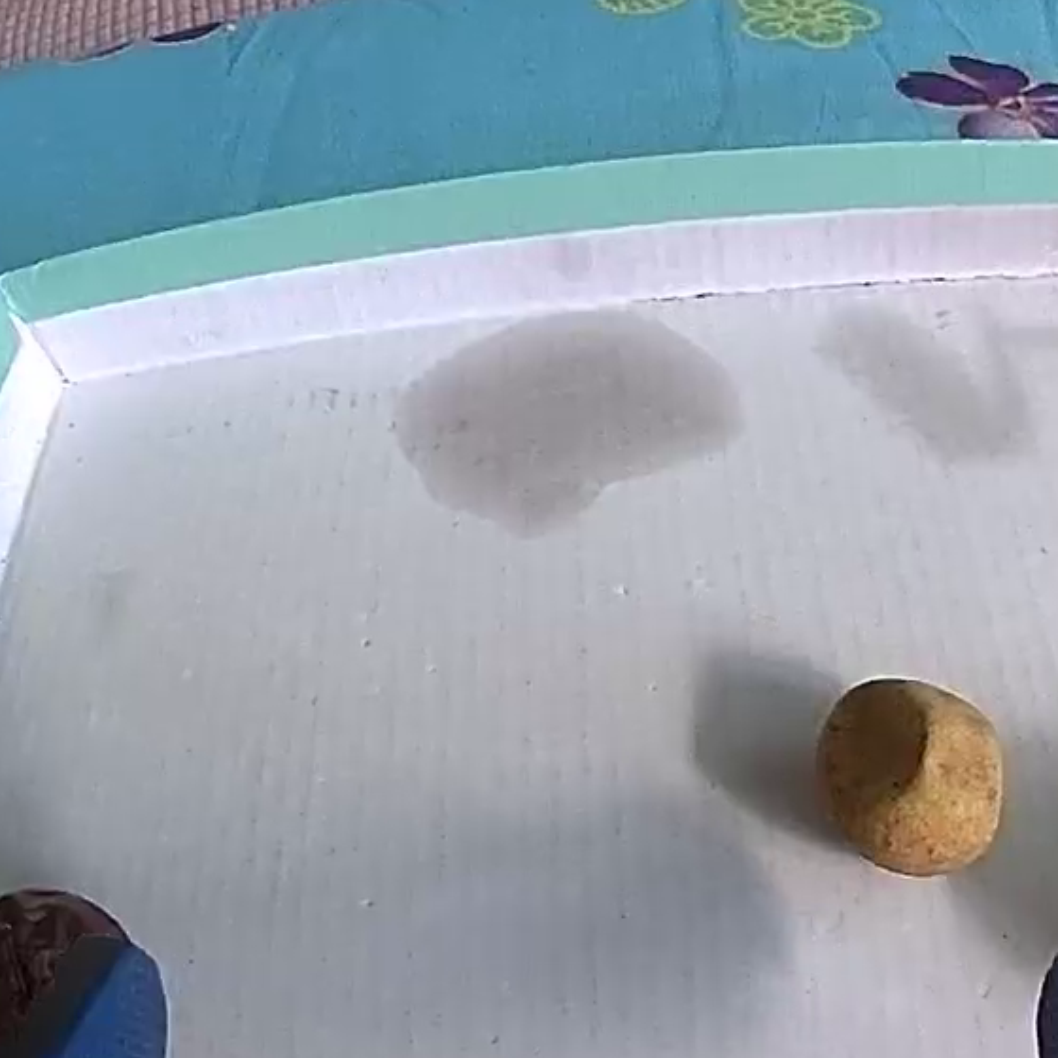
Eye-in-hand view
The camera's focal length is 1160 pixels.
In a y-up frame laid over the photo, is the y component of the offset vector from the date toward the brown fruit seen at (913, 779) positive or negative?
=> Positive
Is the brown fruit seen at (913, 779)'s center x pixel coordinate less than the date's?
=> No
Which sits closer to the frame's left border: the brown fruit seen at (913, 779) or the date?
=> The date
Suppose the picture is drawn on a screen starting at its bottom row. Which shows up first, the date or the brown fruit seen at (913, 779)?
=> The date
